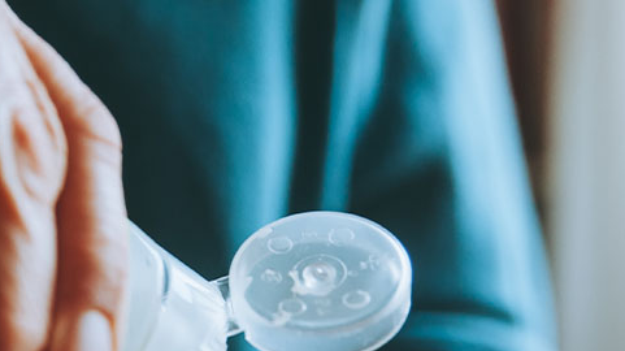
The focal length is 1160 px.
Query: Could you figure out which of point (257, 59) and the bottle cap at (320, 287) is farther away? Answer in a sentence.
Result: Between point (257, 59) and the bottle cap at (320, 287), the more distant from the lens is point (257, 59).
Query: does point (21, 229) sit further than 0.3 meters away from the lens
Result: No
